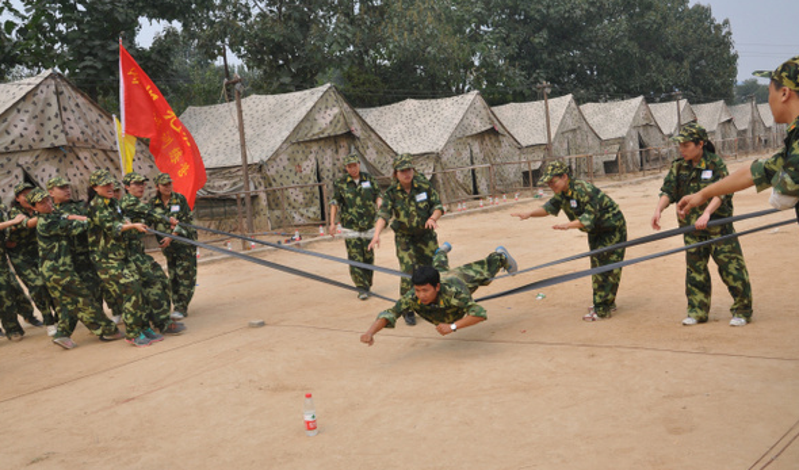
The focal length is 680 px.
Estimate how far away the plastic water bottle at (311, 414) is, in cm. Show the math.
Edges: (308, 393), (311, 436)
Physical span ≈ 26.9 cm
Span in pixels = sqrt((311 - 308)^2 + (436 - 393)^2) = 43 px
Depth = focal length * physical span / span in pixels = 680 * 26.9 / 43 = 425.4 cm
